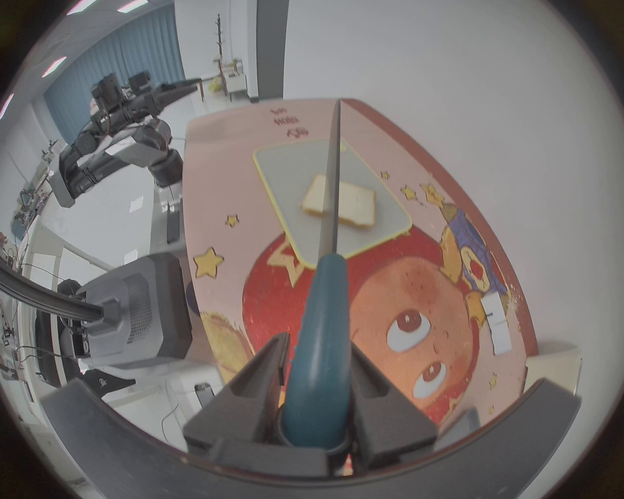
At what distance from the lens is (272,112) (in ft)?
1.24

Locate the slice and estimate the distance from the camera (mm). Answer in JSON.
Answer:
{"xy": [354, 202], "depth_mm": 241}

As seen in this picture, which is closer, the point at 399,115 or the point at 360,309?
the point at 360,309

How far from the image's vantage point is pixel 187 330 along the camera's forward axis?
0.634 ft

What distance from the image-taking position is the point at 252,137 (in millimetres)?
315

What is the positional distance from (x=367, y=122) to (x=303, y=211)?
40.7cm

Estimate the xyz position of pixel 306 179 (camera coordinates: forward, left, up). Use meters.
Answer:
(0.268, 0.009, 0.117)

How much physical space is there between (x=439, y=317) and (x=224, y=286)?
0.29 meters

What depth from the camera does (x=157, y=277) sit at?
200 mm

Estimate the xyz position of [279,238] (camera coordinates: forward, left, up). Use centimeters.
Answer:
(21.9, 4.2, 1.4)

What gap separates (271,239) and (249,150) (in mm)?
211

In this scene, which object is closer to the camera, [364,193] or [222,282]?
[222,282]

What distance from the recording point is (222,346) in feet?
0.52

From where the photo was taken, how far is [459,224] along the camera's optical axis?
11.09 inches

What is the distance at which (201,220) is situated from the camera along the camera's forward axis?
218mm

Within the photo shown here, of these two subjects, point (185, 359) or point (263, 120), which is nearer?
point (185, 359)

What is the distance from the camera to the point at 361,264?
0.22m

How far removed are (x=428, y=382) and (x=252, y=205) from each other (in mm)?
350
